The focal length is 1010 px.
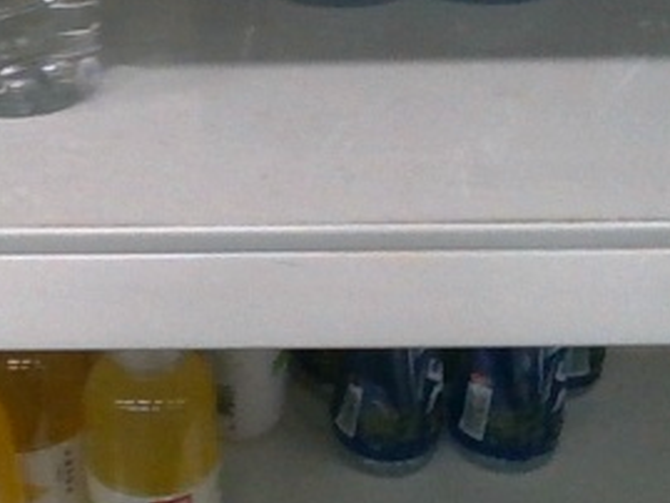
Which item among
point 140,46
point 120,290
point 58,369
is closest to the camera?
point 120,290

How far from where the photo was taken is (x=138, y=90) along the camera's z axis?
38.4cm

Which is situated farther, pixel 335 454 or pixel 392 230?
pixel 335 454

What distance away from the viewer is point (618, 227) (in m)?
0.31

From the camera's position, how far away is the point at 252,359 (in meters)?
0.62

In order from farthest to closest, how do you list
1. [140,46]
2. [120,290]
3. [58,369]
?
[58,369] → [140,46] → [120,290]

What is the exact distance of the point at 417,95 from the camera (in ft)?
1.28

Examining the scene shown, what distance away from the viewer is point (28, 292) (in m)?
0.28

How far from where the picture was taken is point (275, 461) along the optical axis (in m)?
0.64

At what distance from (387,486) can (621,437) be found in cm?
16.5

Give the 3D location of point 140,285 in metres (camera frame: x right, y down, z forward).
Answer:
(-0.057, 0.010, 0.288)

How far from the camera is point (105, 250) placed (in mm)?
292

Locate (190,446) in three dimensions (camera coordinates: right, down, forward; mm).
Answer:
(-69, 92, 466)

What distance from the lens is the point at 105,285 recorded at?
287 millimetres

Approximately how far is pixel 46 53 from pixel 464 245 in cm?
16.4

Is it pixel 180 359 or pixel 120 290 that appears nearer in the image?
pixel 120 290

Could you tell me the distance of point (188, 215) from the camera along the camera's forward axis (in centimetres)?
30.1

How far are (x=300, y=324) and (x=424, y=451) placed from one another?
1.194ft

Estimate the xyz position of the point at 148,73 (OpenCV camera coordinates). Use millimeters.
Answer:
(-77, -73, 401)

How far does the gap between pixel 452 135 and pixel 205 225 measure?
0.348ft

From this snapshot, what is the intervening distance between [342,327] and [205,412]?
0.18 metres

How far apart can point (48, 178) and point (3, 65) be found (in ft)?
0.19
